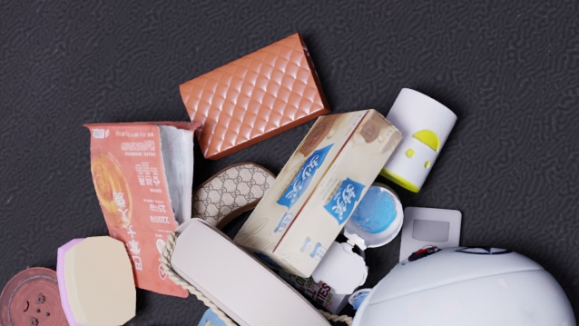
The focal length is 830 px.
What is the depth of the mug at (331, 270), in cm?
107.3
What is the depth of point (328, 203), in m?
0.983
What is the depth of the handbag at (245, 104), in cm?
109.4
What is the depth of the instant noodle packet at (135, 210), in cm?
107.5
